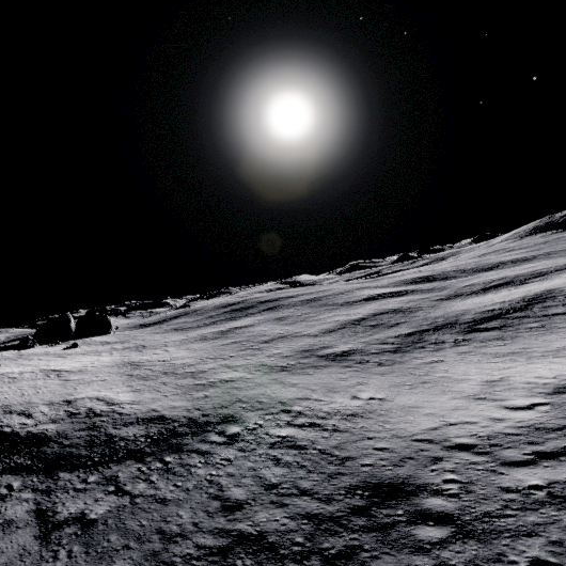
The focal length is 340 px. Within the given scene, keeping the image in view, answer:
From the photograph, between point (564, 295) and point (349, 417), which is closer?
point (349, 417)

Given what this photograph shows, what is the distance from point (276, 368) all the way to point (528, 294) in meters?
31.4

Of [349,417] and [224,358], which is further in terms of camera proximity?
[224,358]

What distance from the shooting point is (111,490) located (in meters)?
17.2

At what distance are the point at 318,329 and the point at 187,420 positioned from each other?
2836 centimetres

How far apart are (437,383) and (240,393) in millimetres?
14682

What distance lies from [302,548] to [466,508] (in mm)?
5746

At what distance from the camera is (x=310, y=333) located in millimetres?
48071

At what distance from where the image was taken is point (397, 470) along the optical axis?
14.9 meters

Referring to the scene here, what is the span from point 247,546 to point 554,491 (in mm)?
10699

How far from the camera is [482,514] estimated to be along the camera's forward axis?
38.5 ft

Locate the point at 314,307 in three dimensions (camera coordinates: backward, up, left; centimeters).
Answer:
(-7723, -565, -685)

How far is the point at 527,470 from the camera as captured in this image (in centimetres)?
1331

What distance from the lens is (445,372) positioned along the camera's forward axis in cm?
2519

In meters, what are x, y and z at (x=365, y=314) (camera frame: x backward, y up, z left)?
(-53.93, -5.07, -12.70)

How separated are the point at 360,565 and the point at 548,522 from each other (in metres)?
5.83

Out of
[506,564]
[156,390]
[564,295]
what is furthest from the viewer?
[564,295]

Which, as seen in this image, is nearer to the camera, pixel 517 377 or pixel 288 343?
pixel 517 377

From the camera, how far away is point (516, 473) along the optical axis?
13247 mm

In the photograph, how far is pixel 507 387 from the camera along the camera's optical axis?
2070 centimetres

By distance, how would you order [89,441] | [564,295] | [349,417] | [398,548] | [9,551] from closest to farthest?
[398,548] → [9,551] → [349,417] → [89,441] → [564,295]

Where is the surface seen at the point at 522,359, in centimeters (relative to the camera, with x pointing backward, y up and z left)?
(-2468, -537, -1654)

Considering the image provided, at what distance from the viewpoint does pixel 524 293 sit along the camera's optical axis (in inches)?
1696
